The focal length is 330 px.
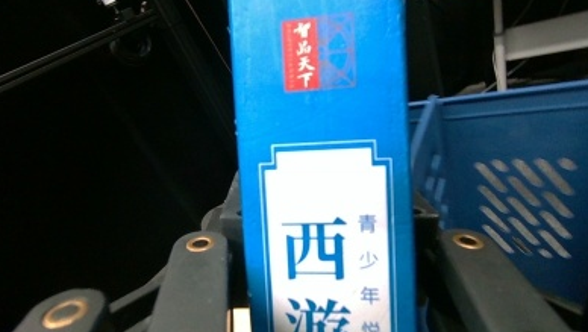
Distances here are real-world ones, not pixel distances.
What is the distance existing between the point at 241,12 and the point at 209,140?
1455 millimetres

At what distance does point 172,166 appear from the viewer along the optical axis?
1.354 meters

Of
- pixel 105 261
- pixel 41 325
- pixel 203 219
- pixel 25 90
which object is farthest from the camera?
pixel 203 219

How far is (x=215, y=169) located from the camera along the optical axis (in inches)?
59.65

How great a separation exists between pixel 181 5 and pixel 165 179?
2.223 ft

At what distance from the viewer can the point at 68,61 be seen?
3.477ft

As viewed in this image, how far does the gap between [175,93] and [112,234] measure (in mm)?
595

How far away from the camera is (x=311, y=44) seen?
65mm

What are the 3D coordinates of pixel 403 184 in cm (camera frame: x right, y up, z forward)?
(2.2, -0.4, 6.7)

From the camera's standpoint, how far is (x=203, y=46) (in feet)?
4.238

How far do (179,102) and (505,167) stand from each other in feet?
4.341

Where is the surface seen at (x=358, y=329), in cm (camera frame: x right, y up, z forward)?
(1.4, -3.6, 7.2)

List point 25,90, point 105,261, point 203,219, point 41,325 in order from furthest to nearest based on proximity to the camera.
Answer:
point 203,219 → point 105,261 → point 25,90 → point 41,325

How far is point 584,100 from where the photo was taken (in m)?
0.166

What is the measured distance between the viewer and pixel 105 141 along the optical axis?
1159 mm

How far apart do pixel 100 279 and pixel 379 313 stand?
1.373 metres

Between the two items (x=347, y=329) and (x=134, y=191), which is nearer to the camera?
(x=347, y=329)

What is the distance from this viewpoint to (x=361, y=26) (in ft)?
0.210

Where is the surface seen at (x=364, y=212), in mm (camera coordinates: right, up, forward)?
(14, -10, 68)

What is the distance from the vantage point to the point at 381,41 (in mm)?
64

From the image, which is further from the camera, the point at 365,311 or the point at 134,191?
the point at 134,191

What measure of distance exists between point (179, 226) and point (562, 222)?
1.381m

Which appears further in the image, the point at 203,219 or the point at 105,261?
the point at 203,219
